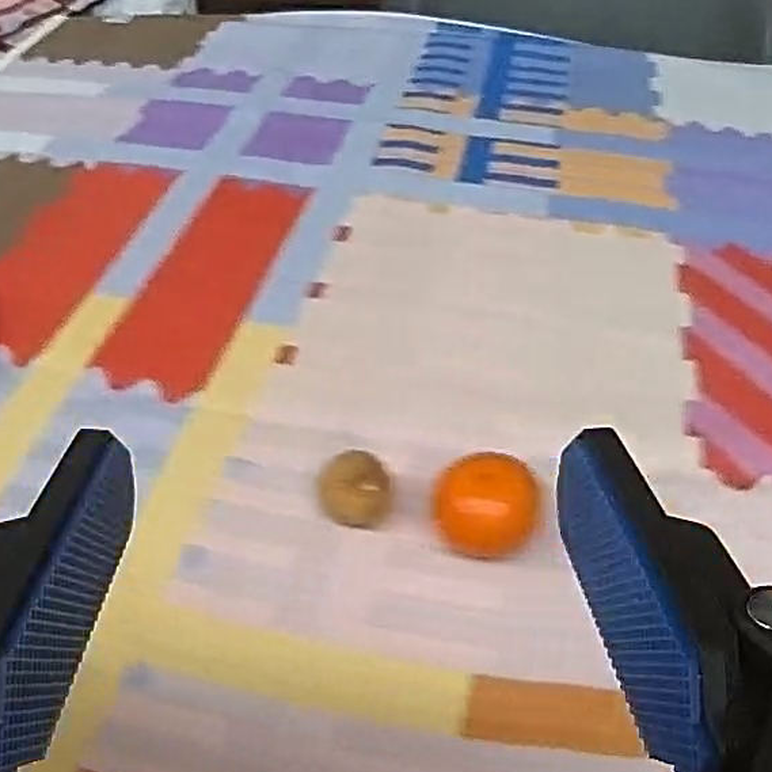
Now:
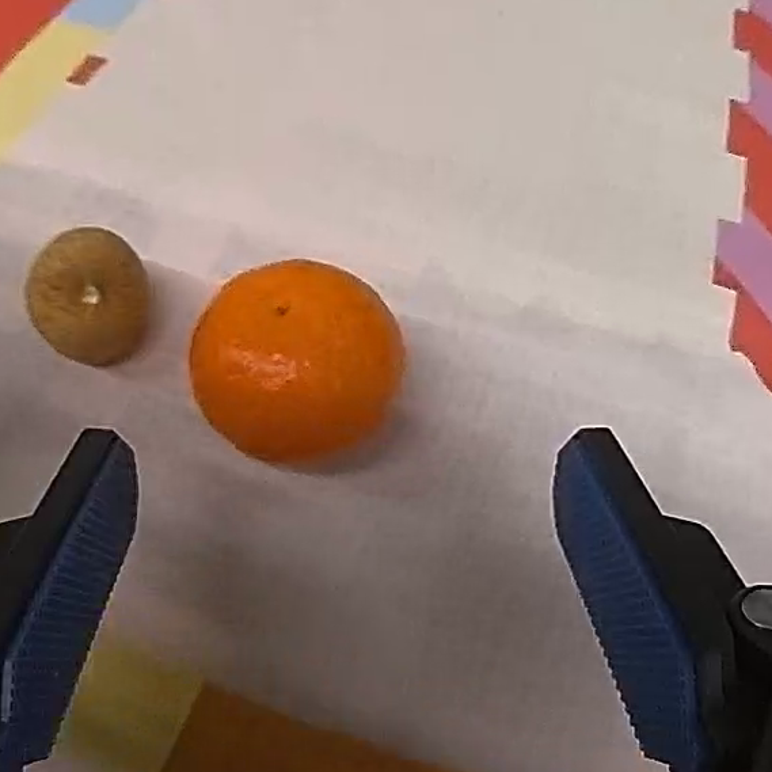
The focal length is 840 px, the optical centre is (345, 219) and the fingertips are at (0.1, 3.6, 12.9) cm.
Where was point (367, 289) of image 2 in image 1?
[523, 461]
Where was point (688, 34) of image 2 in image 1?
[649, 287]
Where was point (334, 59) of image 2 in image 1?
[442, 335]
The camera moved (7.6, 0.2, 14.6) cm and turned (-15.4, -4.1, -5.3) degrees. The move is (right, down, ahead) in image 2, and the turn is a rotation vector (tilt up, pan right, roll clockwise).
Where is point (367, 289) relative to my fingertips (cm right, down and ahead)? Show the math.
Same point in image 1: (523, 461)
Lens distortion: small
With the camera's turn undone = (523, 461) rotated by (15.4, 4.1, 5.3) degrees = (566, 249)
Parallax in x = 566 - 367 = 199 px
Pixels from centre = 566 - 345 = 221 px
Depth = (focal length * move right - pixels from centre * move ahead) / parallax = (840 * 7.6 - 221 * 14.6) / 199 = (6384 - 3226.6) / 199 = 3157.4 / 199 = 15.9 cm
Right of the camera = (x - centre x) * depth / focal length = (367 - 345) * 15.9 / 840 = 0.4 cm
Down from the camera = (y - centre y) * depth / focal length = (289 - 219) * 15.9 / 840 = 1.3 cm
From the fingertips = (right, down, depth) - fingertips = (0.4, 1.3, 15.9) - (0.1, 3.6, 12.9) = (0.3, -2.3, 3.0) cm
Between the fingers? no
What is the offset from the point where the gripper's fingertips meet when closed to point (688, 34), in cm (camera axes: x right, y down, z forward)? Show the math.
Same point in image 1: (649, 287)
Lens distortion: too large to triangulate
Estimated depth ~ 25.5 cm
Right of the camera ~ 11.3 cm
Down from the camera ~ -6.1 cm
From the fingertips = (right, down, depth) - fingertips = (11.3, -6.1, 25.5) - (0.1, 3.6, 12.9) = (11.2, -9.7, 12.6) cm
Between the fingers? no
